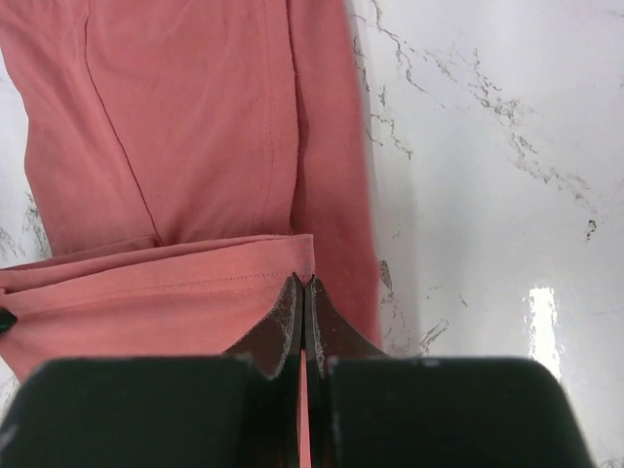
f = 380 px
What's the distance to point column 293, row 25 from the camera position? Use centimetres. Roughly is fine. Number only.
20
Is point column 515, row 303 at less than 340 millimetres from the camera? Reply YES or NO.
YES
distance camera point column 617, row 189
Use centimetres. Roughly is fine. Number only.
16
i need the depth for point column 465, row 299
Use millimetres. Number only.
185
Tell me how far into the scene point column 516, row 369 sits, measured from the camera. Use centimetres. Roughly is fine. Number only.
3
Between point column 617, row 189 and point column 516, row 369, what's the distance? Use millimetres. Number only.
170
